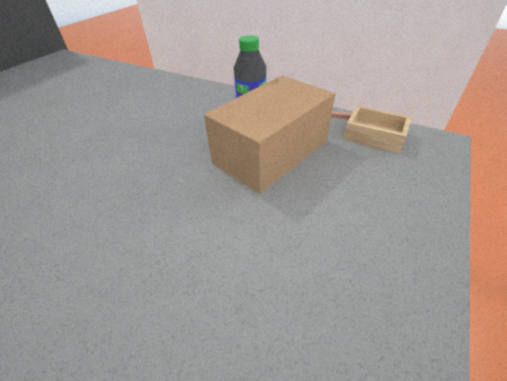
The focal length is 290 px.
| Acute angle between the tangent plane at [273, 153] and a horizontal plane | 90° |
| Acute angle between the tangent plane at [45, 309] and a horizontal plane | 0° |
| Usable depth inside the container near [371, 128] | 2.3 cm |
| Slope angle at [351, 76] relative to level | 90° |
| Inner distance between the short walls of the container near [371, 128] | 7.2 cm |
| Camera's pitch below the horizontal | 44° |
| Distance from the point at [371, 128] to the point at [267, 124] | 17.9 cm |
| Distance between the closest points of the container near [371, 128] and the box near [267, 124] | 2.8 cm |
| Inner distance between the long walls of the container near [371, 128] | 4.8 cm |
